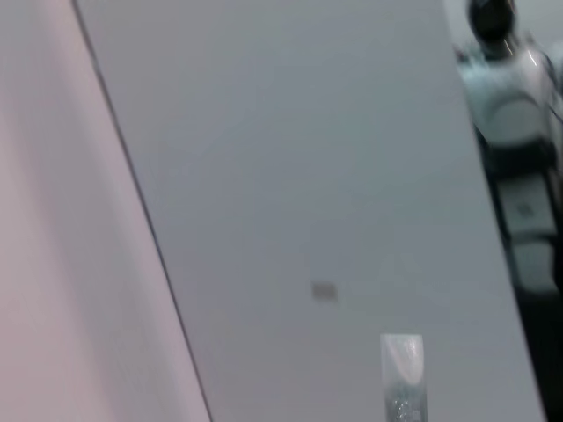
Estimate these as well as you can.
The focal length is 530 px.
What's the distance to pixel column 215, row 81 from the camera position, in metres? about 0.611 m
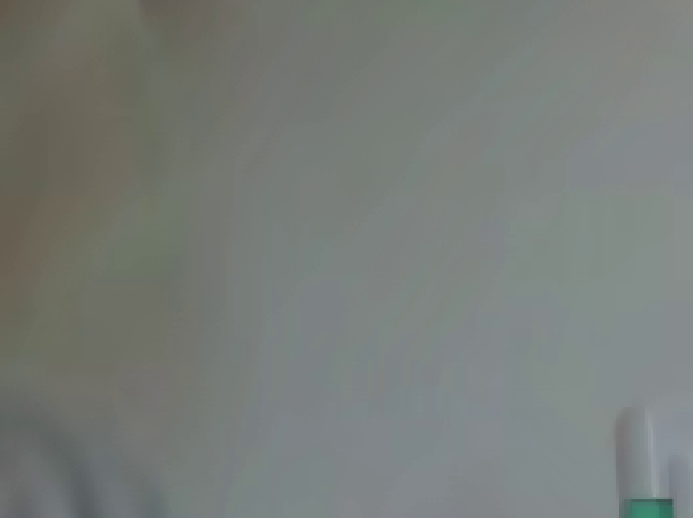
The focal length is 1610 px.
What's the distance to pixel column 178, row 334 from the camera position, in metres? about 0.289 m
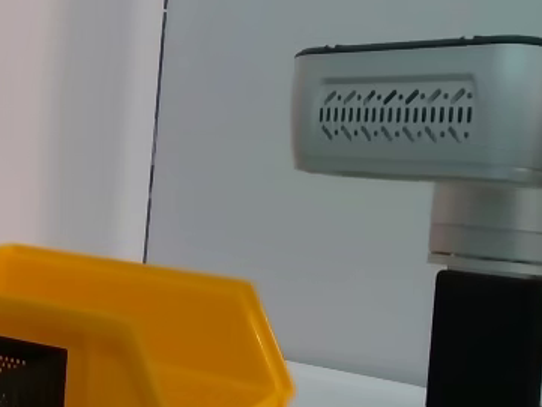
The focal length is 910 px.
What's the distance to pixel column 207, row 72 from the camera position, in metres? about 0.862 m
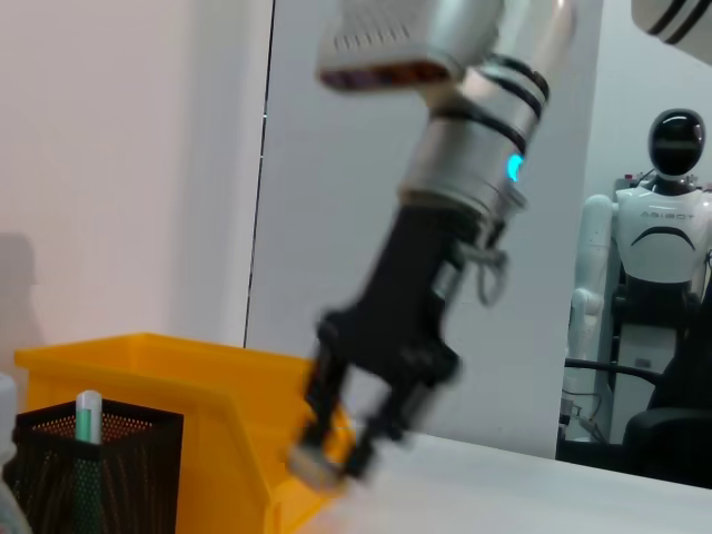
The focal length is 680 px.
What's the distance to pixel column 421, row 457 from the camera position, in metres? about 0.709 m
